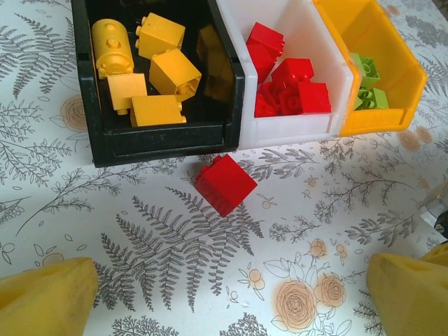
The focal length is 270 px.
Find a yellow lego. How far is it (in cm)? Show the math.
Location: (161, 35)
Edges: (149, 59), (166, 19)
Size in pixels = √((166 − 149)² + (59 − 19)²) = 43 px
Physical size ≈ 4.3 cm
Depth = focal length × physical size / size in pixels = 270 × 4.3 / 43 = 27.0 cm
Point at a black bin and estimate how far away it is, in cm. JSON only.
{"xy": [211, 131], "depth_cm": 22.9}
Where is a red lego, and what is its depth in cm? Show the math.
Location: (225, 185)
Edges: (205, 166), (241, 201)
Size in pixels = √((241 − 205)² + (201 − 166)²) = 50 px
Physical size ≈ 4.2 cm
Depth = focal length × physical size / size in pixels = 270 × 4.2 / 50 = 22.7 cm
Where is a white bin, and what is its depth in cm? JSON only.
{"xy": [296, 19], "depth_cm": 31.0}
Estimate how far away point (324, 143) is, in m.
0.33
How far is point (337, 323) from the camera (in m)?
0.24
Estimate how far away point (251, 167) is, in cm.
27.8
